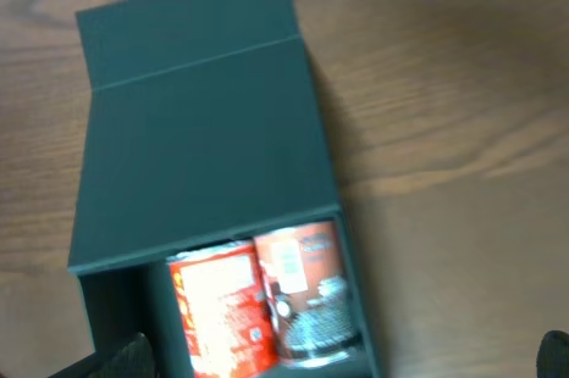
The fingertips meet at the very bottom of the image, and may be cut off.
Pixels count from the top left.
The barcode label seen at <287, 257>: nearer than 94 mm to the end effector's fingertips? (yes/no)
No.
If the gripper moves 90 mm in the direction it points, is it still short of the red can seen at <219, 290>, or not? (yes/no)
Yes.
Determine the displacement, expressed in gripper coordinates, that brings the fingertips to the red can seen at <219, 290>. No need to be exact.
89 mm left, then 97 mm down, then 168 mm forward.
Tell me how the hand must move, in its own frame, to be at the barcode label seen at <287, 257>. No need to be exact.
39 mm left, then 74 mm down, then 176 mm forward.
